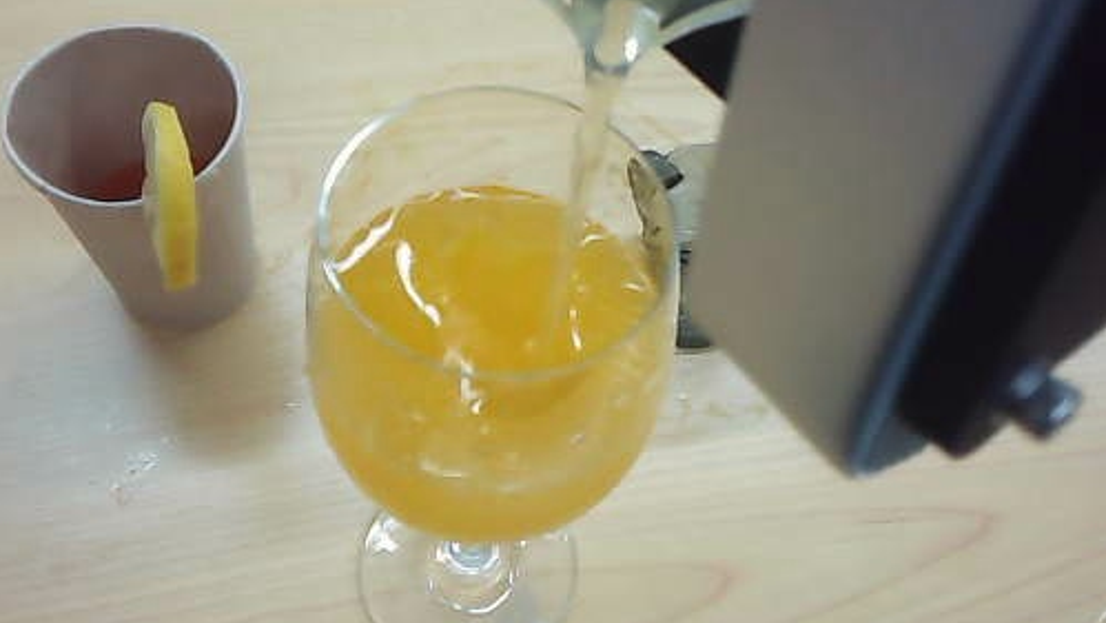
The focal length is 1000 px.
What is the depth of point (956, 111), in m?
0.072
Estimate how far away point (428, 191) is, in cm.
20.3
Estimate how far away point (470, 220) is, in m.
0.202
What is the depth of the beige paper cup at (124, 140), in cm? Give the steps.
Real span ≈ 10.4 cm
Opposite edges: (116, 27), (137, 318)
Apparent span = sqrt((137 - 116)^2 + (318 - 27)^2) = 292 px
Distance = focal length * real span / apparent span = 1000 * 10.4 / 292 = 35.6 cm
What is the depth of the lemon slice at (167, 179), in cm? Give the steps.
Real span ≈ 5.3 cm
Opposite edges: (161, 102), (177, 289)
Apparent span = sqrt((177 - 161)^2 + (289 - 102)^2) = 188 px
Distance = focal length * real span / apparent span = 1000 * 5.3 / 188 = 28.2 cm
